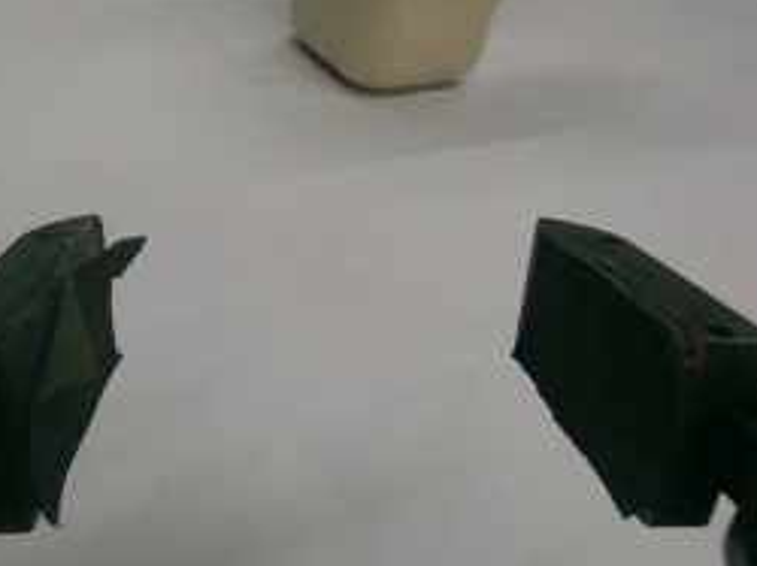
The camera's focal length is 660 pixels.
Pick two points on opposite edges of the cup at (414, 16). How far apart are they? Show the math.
Real span: about 9.5 cm
Edges: (292, 16), (492, 16)
Span in the image = 492 - 292 = 200 px
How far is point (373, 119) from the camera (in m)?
0.30
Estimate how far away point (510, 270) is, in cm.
23.6
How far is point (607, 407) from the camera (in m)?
0.09
